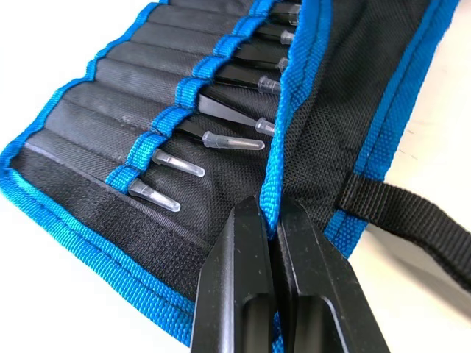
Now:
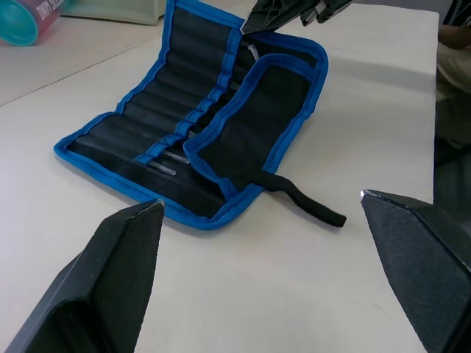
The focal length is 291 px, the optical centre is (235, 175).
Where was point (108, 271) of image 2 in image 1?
on the gripper
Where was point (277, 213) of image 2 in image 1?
[392, 254]
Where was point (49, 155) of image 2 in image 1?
out of view
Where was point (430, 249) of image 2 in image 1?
on the gripper
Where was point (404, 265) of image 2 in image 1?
on the gripper
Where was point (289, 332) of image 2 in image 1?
out of view
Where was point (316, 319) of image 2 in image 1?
out of view
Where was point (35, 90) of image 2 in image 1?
out of view
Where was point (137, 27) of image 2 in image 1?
out of view
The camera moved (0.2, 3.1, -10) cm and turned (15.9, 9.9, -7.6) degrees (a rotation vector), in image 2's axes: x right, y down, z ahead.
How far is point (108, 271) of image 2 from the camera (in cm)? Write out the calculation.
Same point in image 1: it moves with the camera, so can't triangulate
Depth by eye ≈ 6.1 cm
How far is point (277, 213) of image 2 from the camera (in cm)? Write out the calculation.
Same point in image 1: (392, 254)
Lens distortion: small
With the camera's turn undone = (392, 254) rotated by (-15.9, -9.9, 7.6) degrees = (330, 359)
Disparity in y = 359 - 213 = 146 px
Pixels from centre = 359 - 175 = 184 px
Depth = (focal length · move down - pixels from centre · move ahead) / disparity = (291 · 3.1 - 184 · (-10)) / 146 = (902.1 - (-1840)) / 146 = 2742.1 / 146 = 18.8 cm
